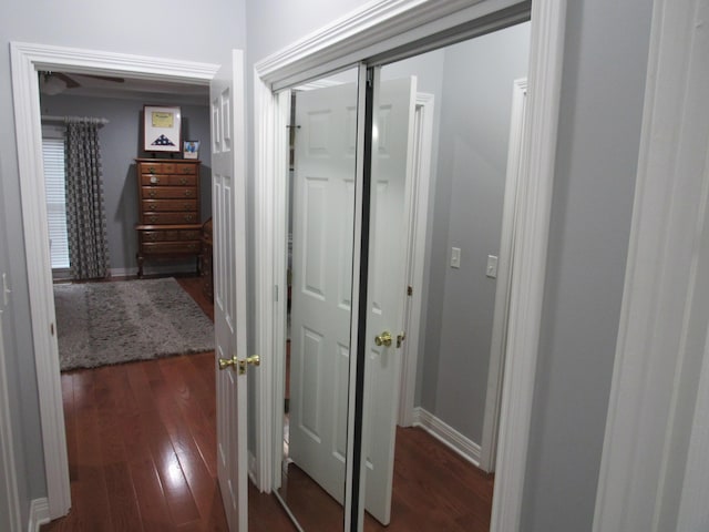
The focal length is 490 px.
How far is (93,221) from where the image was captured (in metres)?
6.47

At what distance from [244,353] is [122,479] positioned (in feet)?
4.43

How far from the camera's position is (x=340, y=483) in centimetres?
204

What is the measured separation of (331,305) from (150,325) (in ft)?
11.0

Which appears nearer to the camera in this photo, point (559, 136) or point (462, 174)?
point (559, 136)

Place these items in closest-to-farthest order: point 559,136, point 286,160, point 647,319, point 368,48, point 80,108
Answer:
1. point 647,319
2. point 559,136
3. point 368,48
4. point 286,160
5. point 80,108

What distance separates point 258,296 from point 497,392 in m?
1.12

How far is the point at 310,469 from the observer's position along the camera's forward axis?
7.51 feet

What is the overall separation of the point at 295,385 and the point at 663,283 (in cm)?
203

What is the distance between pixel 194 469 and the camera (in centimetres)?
260

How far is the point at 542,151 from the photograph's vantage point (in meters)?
0.81

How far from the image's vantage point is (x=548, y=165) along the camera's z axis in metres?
0.80

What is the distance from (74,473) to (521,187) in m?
2.70

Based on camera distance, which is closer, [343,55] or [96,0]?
[343,55]

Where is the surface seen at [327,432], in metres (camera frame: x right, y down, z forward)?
(-0.12, 0.73, 2.15)

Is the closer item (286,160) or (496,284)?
(496,284)

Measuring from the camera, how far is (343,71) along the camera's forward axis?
5.60ft

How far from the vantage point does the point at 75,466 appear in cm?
260

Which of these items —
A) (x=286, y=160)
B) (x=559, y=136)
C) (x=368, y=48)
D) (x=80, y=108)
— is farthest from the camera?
(x=80, y=108)

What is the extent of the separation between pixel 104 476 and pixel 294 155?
1.91 metres

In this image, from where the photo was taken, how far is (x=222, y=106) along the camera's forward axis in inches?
72.2

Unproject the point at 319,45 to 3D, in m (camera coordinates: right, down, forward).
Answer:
(-0.11, -0.71, 1.57)

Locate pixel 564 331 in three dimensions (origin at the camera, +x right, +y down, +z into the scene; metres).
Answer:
(0.35, 0.11, 0.82)
